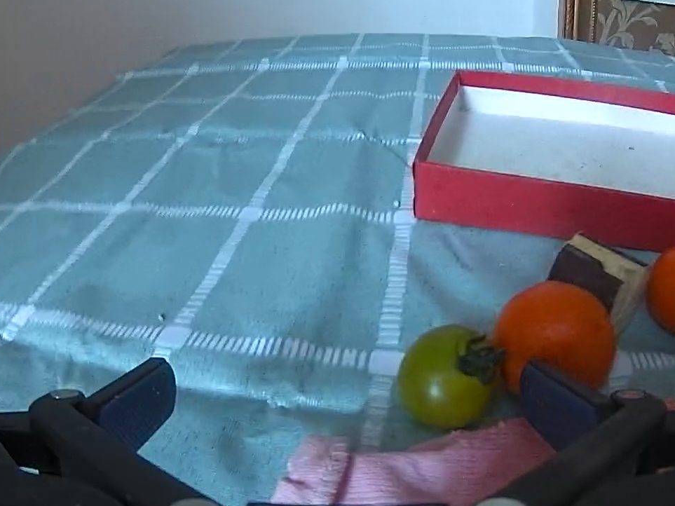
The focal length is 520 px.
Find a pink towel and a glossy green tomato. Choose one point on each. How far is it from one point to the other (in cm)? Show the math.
Pink towel: pixel (458, 470), depth ≈ 13.4 cm
Glossy green tomato: pixel (446, 397), depth ≈ 15.0 cm
Offset across the image ≈ 1.7 cm
Depth offset = 15.0 - 13.4 = 1.6 cm
Straight-line distance = √(offset across the image² + depth offset²) = √(1.7² + 1.6²) = 2.3 cm
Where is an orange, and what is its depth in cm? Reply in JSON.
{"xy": [558, 324], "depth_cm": 15.2}
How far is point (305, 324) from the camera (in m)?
0.21
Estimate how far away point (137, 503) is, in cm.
6.1
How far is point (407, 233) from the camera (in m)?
0.27
